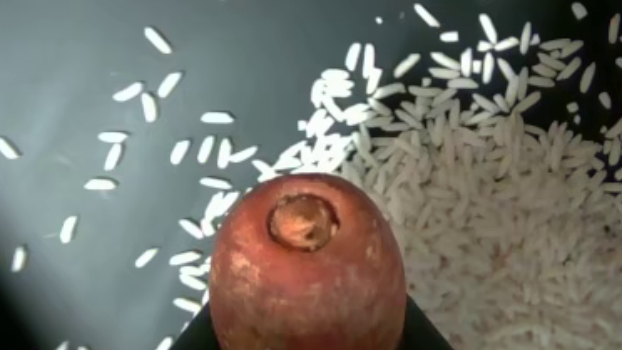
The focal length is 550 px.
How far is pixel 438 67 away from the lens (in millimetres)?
124

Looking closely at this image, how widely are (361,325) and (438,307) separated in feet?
0.229

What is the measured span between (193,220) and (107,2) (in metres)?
0.055

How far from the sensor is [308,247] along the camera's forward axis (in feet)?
0.235

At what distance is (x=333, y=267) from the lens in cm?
7.1

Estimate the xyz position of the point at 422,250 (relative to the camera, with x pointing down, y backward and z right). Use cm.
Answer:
(1.8, -13.1, 2.6)

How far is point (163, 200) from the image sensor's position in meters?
0.133

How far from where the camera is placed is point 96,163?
0.429 feet

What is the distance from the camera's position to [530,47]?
0.123 m

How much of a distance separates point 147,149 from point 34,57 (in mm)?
34

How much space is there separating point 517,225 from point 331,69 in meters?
0.057

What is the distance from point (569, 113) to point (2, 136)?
135mm

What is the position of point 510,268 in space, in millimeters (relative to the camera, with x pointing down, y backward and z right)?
(22, -133, 48)

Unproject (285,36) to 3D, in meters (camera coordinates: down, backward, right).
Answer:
(-0.032, -0.123, -0.006)

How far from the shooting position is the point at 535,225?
0.131m

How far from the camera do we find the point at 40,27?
0.404 ft

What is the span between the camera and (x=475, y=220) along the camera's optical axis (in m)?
0.130

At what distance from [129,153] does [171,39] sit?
0.029 m
